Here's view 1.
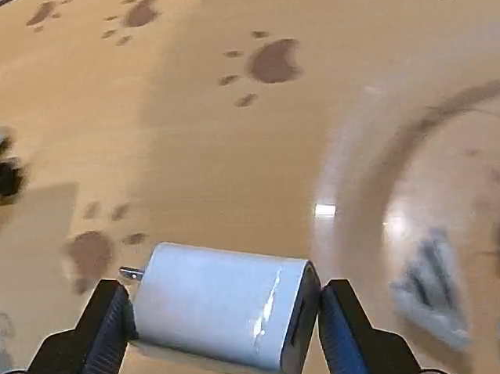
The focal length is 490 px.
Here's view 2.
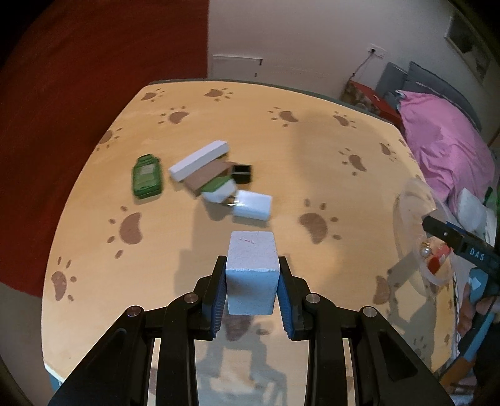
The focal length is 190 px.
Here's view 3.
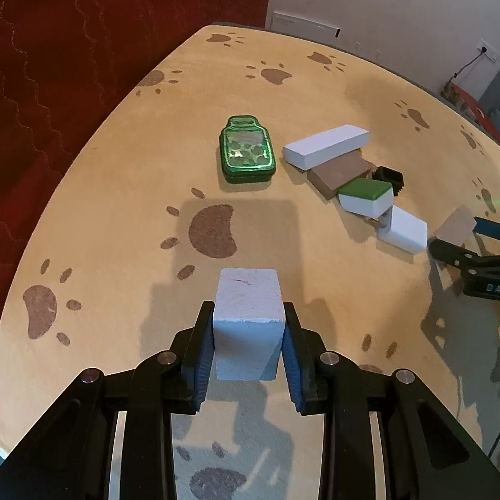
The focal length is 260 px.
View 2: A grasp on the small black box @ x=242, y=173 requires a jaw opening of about 26mm.
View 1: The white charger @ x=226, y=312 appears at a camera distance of 109mm.
